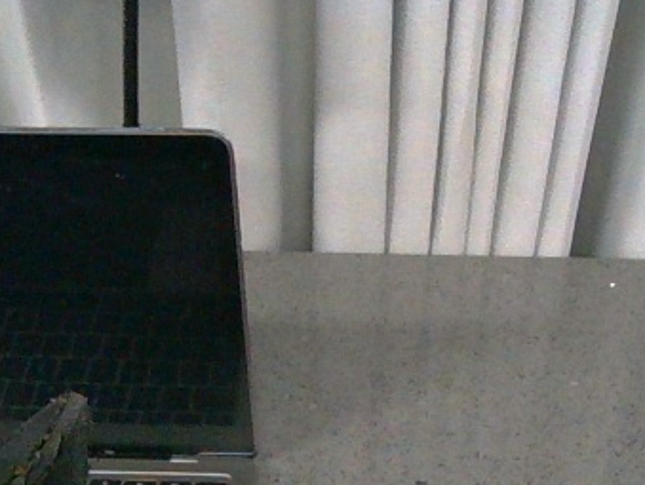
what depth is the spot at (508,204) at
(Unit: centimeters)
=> 61.1 cm
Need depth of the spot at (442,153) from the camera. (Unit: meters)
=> 0.585 m
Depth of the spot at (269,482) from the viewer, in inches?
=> 16.5 in
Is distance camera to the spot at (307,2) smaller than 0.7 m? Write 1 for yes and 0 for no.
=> 1
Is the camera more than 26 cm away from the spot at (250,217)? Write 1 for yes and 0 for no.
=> 1
